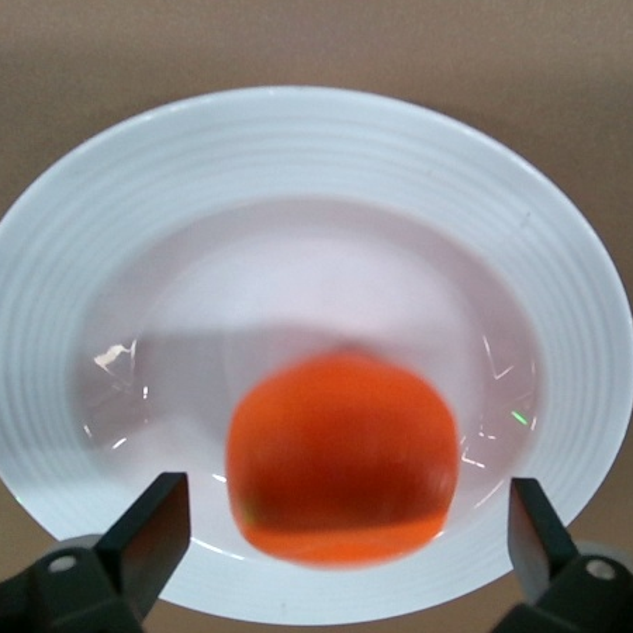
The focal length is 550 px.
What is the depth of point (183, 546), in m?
0.147
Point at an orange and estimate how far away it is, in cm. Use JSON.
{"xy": [343, 457], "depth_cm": 16.7}
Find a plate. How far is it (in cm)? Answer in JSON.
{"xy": [296, 141], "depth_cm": 14.5}
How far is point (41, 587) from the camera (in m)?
0.099
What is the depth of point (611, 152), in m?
0.175
